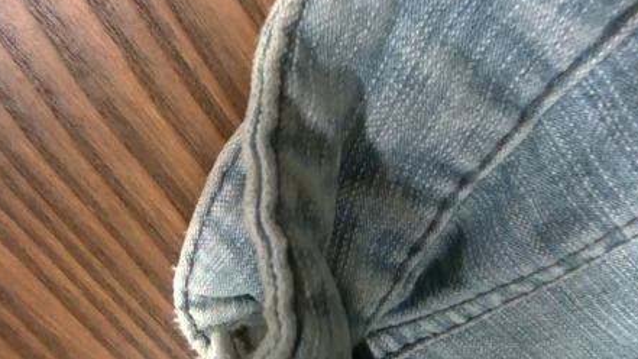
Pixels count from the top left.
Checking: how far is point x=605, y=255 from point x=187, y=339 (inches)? About 3.3 inches.
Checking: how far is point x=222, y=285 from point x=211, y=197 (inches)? About 0.7 inches.
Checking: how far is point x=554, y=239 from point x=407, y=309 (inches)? About 1.2 inches.
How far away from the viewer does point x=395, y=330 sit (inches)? Around 3.8 inches.
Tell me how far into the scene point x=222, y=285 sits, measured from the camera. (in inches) Somewhere near 3.5 inches.
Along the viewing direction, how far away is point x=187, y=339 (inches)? 3.9 inches.
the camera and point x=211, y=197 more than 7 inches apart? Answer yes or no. No.
